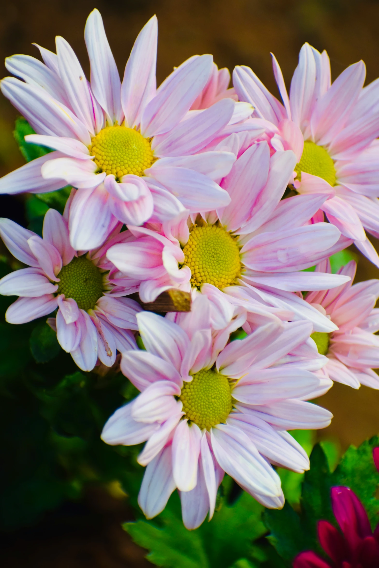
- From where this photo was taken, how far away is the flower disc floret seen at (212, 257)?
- ~17.4 cm.
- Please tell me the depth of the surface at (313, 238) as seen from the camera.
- ~16.6 cm.
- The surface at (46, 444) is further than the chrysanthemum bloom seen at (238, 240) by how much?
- ~6.3 cm.
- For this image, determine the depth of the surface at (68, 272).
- ~17.6 cm.
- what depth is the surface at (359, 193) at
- ~19.4 cm.
